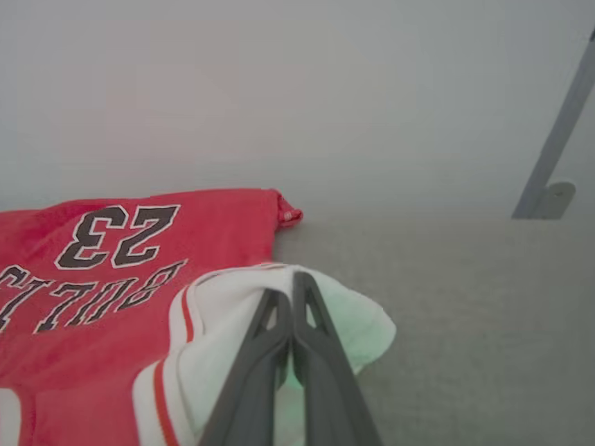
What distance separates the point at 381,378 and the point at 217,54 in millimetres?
320

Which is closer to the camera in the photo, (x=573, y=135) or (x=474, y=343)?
(x=474, y=343)

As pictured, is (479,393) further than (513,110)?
No

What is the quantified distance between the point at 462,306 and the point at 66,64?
0.438 metres

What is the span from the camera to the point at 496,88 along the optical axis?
353 mm

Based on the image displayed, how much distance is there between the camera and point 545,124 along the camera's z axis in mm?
380

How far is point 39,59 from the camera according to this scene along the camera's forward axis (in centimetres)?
33.9

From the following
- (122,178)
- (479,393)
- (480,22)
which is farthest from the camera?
(122,178)

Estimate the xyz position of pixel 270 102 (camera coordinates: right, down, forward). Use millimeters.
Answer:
(-30, -129, 368)

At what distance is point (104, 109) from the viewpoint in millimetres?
376

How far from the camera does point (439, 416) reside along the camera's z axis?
0.200 metres

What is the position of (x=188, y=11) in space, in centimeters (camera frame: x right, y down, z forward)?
(-10.2, -19.7, 31.0)

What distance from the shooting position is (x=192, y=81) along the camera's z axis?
35.4 centimetres

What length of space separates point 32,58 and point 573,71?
554mm

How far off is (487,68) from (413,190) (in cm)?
15.3

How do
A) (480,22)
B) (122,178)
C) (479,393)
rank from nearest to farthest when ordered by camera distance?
1. (479,393)
2. (480,22)
3. (122,178)

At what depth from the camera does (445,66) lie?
34.1cm

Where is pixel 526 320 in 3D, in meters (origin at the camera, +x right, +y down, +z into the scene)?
(0.164, 0.070, 0.249)

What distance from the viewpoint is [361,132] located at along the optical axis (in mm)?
389

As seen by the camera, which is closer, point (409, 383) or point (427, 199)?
point (409, 383)

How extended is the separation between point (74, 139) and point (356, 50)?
1.120 feet

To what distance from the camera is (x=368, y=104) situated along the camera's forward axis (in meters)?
0.368

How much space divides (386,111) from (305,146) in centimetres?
9.6
